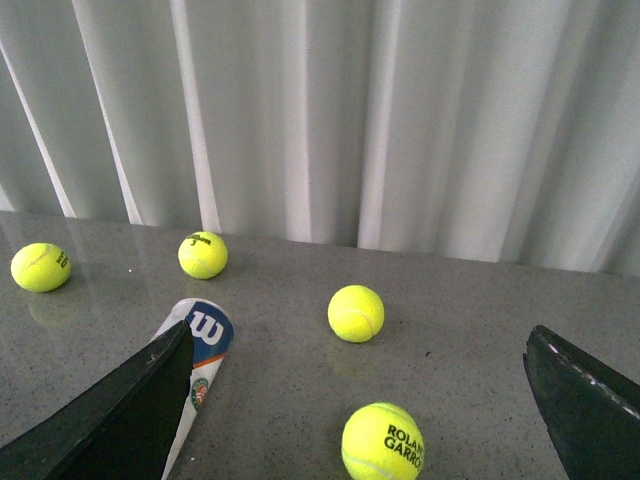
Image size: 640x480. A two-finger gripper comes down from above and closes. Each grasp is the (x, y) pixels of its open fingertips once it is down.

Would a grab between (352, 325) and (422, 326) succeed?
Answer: No

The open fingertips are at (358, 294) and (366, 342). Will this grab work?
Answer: Yes

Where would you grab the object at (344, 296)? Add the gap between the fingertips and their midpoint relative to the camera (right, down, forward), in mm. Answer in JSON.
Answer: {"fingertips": [[323, 321], [387, 310]], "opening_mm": 81, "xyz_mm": [43, 85, 481]}

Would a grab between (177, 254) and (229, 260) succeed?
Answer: Yes

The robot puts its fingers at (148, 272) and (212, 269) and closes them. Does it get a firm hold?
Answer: No

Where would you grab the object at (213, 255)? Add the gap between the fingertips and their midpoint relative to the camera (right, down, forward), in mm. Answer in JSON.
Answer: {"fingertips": [[172, 258], [233, 256]], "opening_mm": 88, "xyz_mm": [-172, 19, 584]}

